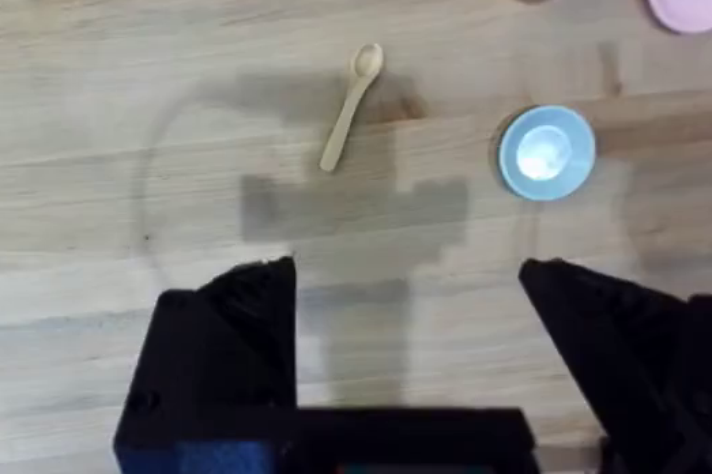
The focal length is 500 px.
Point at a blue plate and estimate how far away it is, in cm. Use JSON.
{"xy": [547, 155], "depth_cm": 41.9}
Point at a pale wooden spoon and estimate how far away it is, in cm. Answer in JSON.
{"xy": [365, 66], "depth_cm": 40.8}
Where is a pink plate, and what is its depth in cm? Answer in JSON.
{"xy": [692, 6], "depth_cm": 39.8}
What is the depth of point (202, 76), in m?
0.409
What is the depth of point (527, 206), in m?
0.431
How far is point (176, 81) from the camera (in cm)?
41.0
